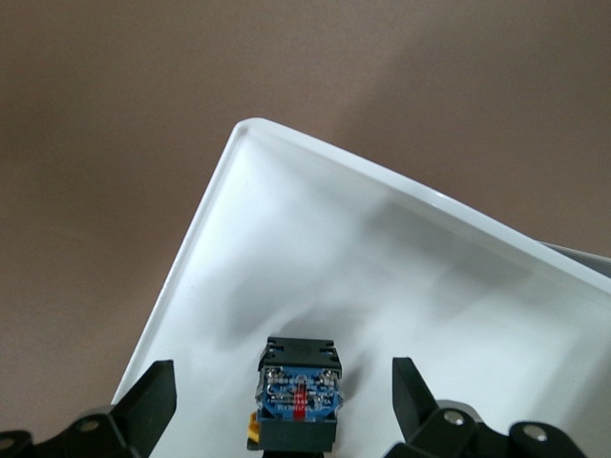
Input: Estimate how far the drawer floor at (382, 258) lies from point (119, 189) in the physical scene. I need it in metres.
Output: 0.237 metres
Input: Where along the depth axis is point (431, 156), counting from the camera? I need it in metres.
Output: 0.317 metres
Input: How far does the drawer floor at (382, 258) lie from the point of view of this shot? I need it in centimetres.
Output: 17.5 centimetres
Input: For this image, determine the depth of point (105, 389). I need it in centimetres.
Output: 33.4 centimetres
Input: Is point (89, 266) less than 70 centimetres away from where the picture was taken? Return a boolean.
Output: true
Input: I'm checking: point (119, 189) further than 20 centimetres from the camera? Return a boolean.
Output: true
